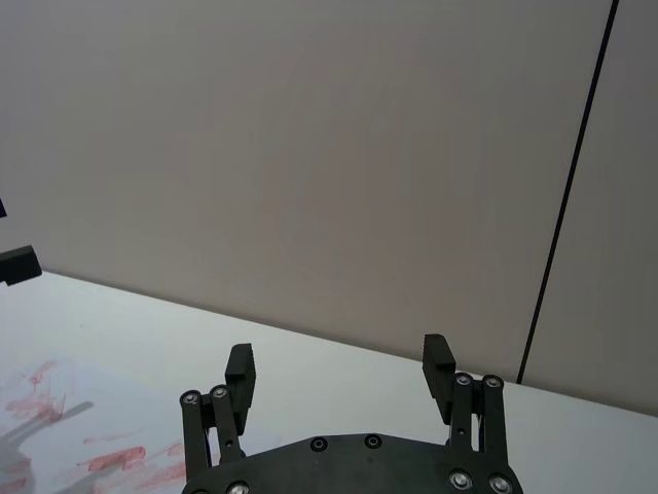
Can you measure pixel 178,236 to pixel 356,341?
A. 12.7 cm
B. 26.6 cm
C. 6.1 cm
Answer:
B
If you measured from the camera, would pixel 606,358 or pixel 623,151 be closer?
A. pixel 606,358
B. pixel 623,151
Answer:
B
depth from camera for pixel 178,236
A. 86.4 cm
B. 32.1 cm
C. 141.7 cm
D. 52.6 cm
Answer:
D
Tell me how far into the scene pixel 590,257 sits, measured from the camera.
A. 120.7 cm
B. 39.3 cm
C. 68.8 cm
Answer:
B
the depth at pixel 170,50?
A. 27.6 cm
B. 45.3 cm
Answer:
B
Find the depth of pixel 167,186.
A. 32.3 cm
B. 50.8 cm
Answer:
B
